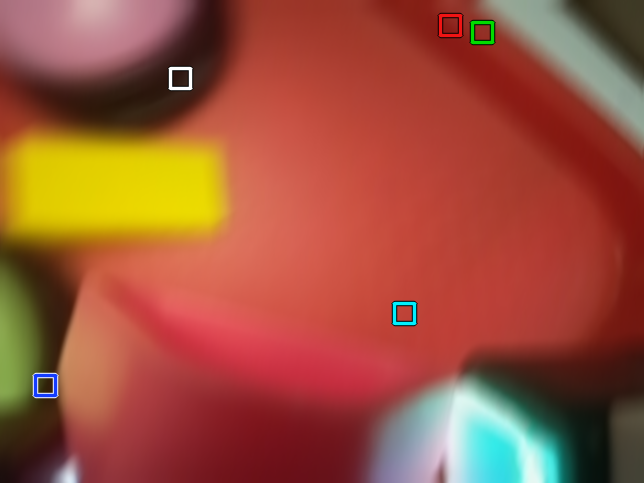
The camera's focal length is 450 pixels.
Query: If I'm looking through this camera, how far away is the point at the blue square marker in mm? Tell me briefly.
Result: Around 132 millimeters.
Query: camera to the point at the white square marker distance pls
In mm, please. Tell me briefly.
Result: 160 millimeters or so.
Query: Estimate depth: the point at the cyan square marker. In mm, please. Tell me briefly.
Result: It's 170 millimeters away.
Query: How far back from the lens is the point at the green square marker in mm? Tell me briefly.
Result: Roughly 170 millimeters.
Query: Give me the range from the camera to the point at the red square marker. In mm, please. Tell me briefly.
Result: I'd say 173 millimeters.
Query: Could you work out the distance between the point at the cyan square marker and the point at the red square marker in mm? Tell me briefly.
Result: Close to 109 millimeters.
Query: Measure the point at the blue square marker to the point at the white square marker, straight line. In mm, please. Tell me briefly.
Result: Straight line: 114 millimeters.
